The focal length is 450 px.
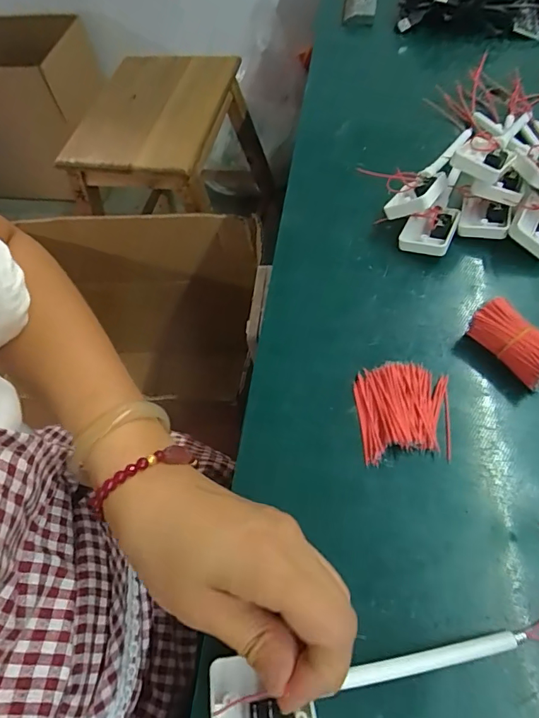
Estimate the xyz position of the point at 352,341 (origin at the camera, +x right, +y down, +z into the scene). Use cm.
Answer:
(6.1, -1.3, 32.8)

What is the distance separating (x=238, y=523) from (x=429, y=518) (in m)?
0.127

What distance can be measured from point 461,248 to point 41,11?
1496mm

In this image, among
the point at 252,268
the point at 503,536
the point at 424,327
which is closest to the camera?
the point at 503,536

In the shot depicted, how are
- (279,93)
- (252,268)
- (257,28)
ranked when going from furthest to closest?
1. (279,93)
2. (257,28)
3. (252,268)

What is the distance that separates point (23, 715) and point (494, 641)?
9.05 inches

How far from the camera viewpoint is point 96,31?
1.342 meters

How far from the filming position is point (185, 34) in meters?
1.191

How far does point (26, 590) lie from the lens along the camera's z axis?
22.8cm

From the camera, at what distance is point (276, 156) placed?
121.7 cm

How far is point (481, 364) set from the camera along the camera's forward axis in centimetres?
31.3

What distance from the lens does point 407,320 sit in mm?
332

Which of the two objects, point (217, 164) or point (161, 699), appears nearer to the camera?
point (161, 699)

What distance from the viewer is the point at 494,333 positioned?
11.58 inches

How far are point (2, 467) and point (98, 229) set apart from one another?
0.689 metres

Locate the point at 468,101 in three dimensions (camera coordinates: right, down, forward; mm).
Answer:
(192, -249, 434)

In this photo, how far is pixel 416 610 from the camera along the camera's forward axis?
0.794 ft

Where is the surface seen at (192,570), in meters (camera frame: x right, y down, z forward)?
(-0.033, 0.089, 0.190)

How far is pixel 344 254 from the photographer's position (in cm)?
36.8

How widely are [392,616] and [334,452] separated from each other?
0.094 metres

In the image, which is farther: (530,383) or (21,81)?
(21,81)

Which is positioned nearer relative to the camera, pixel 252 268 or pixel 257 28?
pixel 252 268

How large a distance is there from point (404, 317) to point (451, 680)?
0.723 ft
